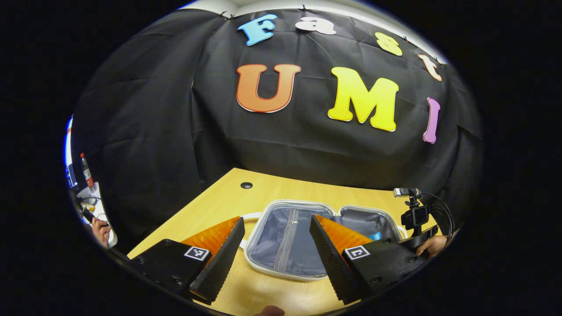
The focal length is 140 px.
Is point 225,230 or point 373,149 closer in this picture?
point 225,230

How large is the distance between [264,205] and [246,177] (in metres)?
0.230

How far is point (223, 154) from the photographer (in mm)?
712

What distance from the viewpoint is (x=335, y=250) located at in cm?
7.4

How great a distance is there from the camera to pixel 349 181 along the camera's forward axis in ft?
2.073

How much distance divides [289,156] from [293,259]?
0.491m

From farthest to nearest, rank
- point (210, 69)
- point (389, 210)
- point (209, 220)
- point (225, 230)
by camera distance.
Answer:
point (210, 69)
point (389, 210)
point (209, 220)
point (225, 230)

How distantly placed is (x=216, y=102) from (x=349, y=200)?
0.812 metres

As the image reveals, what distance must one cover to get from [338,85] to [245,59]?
0.487m

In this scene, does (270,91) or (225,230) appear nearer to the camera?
(225,230)

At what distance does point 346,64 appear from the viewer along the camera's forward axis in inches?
17.32

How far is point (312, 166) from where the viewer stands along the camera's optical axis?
0.640 metres

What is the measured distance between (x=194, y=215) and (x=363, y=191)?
737mm

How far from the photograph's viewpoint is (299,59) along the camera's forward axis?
1.598 feet

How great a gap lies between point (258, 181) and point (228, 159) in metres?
0.235

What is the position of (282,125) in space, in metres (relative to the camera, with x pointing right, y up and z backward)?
(0.010, 0.176, -0.602)

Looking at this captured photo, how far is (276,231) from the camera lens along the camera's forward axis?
0.310m

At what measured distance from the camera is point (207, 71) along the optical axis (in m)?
0.526

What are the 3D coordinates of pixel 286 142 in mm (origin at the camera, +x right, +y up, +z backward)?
(28, 91, -624)

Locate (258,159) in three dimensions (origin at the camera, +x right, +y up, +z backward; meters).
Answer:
(-0.103, 0.010, -0.680)

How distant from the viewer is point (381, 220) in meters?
0.347

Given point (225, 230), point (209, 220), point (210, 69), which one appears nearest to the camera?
point (225, 230)
